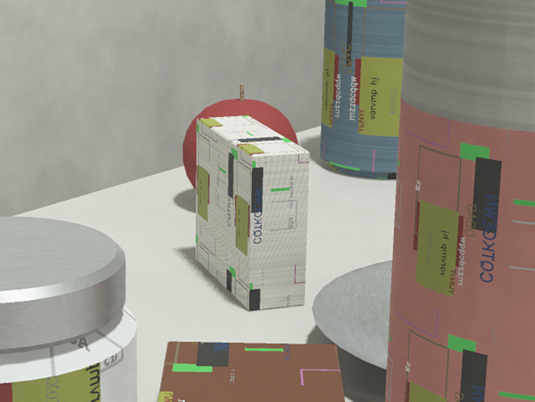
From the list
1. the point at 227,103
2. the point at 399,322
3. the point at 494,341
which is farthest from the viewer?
the point at 227,103

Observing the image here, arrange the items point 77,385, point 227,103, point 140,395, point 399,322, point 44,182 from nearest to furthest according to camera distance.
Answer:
point 77,385 → point 399,322 → point 140,395 → point 227,103 → point 44,182

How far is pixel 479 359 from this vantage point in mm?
362

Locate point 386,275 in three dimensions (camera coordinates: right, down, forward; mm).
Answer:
(59, 37, 658)

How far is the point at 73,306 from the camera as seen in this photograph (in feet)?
1.000

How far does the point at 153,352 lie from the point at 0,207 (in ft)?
1.613

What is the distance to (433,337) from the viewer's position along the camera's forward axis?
372mm

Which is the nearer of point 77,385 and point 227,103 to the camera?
point 77,385

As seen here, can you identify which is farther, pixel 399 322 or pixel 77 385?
pixel 399 322

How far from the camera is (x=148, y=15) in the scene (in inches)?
45.85

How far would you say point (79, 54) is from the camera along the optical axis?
3.618 feet

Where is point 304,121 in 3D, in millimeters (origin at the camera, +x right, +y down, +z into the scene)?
(39, -83, 1398)

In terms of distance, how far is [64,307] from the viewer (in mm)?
303

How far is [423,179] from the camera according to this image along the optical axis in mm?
366

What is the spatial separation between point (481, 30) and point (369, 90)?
54.5 cm

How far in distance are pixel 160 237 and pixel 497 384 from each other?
1.392 feet

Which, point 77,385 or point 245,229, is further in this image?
point 245,229

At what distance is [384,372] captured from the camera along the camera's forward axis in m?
0.584

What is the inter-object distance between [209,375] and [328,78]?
0.428 meters

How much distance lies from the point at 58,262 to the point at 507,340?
123mm

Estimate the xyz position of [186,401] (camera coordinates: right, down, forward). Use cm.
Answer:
(-3.0, 7.4, 49.1)

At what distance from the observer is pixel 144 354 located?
0.597 m

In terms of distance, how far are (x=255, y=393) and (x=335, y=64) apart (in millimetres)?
435
